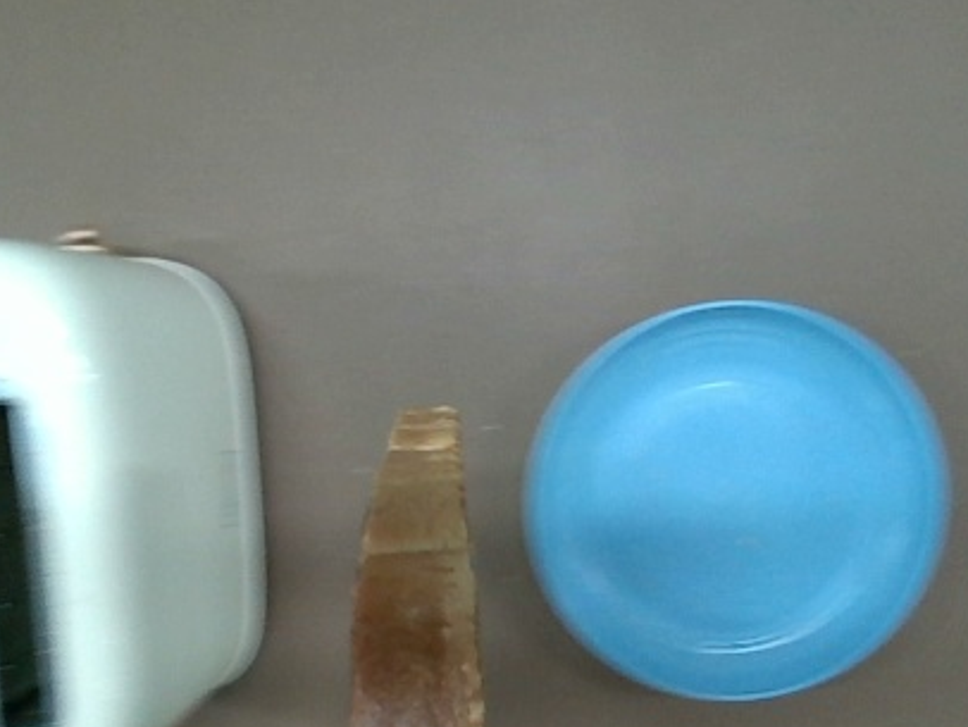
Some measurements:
<question>The blue plate located at [737, 496]: how wide?</question>
<answer>20 cm or so.</answer>
<question>distance from camera to the toaster located at [110, 525]?</question>
<answer>34 cm or so.</answer>
<question>between the blue plate located at [737, 496] and the bread slice located at [418, 644] which is further from camera</question>
<answer>The blue plate is more distant.</answer>
